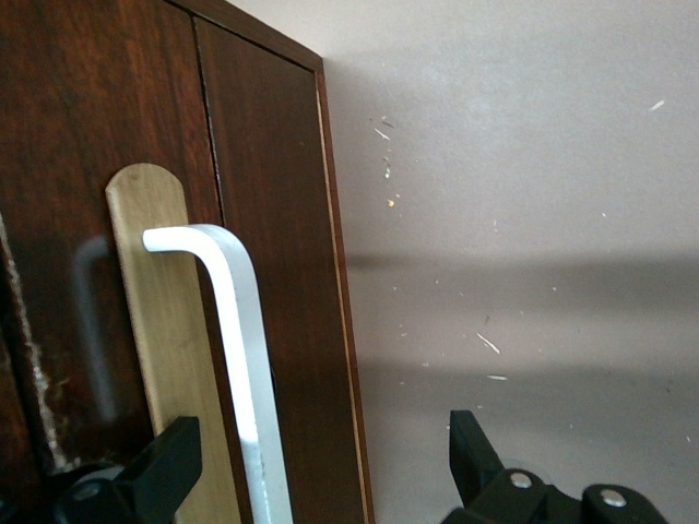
The sideways correction needed to align the end effector with the handle located at (243, 338) is one inch to the left.
